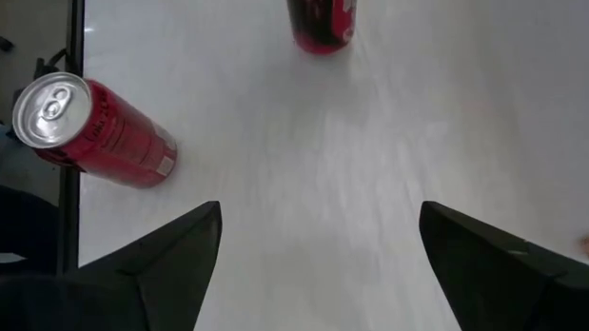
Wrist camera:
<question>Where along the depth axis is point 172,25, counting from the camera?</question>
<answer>Around 36.9 centimetres.</answer>
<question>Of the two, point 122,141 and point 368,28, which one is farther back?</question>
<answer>Point 368,28.</answer>
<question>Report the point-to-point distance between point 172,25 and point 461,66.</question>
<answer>Around 33.0 centimetres.</answer>
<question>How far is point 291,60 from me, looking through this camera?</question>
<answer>Around 34.0 centimetres.</answer>
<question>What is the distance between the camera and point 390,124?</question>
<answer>Around 31.1 centimetres.</answer>
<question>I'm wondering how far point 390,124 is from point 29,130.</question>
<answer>Around 29.2 centimetres.</answer>
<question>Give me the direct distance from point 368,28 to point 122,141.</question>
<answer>Around 27.3 centimetres.</answer>
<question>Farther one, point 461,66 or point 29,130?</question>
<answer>Point 461,66.</answer>
